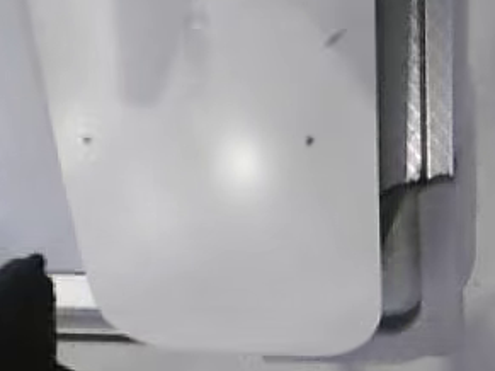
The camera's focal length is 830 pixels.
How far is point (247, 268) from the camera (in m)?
0.168
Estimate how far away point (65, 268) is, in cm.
21.8
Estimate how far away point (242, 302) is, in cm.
17.3
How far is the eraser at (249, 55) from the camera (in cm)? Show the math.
True span ~ 6.1 cm
Edge pixels: (41, 59), (374, 53)
Span in the image = sqrt((374 - 41)**2 + (59 - 53)**2) = 333 px
Depth = focal length * true span / span in the image = 830 * 6.1 / 333 = 15.2 cm
